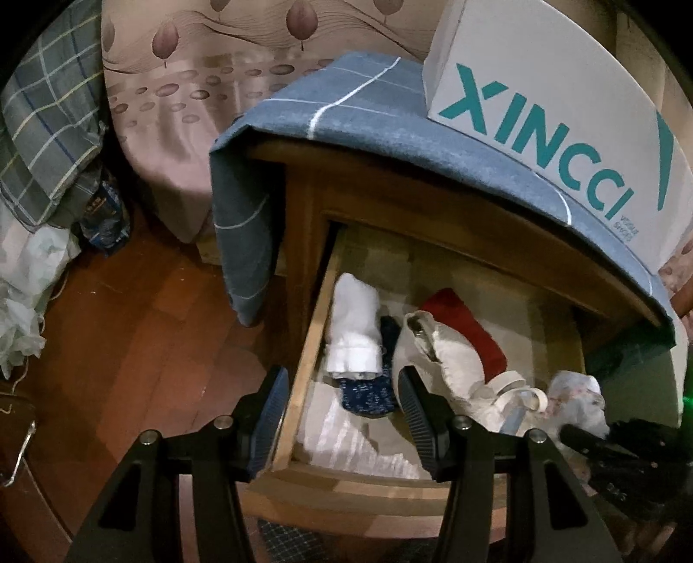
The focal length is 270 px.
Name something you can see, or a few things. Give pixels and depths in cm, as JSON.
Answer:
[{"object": "cream garment", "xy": [451, 360], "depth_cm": 18.0}]

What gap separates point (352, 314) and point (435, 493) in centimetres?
16.9

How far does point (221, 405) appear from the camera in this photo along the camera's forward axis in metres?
0.45

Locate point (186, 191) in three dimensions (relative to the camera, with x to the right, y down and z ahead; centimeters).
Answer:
(-29.7, -20.4, 41.7)

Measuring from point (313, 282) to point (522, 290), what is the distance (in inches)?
12.94

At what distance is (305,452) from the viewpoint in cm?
22.2

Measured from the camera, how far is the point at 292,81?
355 millimetres

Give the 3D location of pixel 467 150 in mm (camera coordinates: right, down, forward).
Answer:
(55, -65, 94)

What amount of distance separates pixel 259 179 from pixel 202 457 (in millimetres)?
162

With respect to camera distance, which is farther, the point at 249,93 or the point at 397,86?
the point at 249,93

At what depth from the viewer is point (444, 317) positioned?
27.9 cm

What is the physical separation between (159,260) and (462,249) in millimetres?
707

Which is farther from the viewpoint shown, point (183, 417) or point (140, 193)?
point (140, 193)

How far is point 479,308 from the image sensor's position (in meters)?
0.34

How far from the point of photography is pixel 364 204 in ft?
0.57

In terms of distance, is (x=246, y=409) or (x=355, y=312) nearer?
(x=246, y=409)

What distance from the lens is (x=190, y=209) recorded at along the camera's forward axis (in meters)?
0.45

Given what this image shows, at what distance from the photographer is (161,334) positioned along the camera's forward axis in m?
0.49
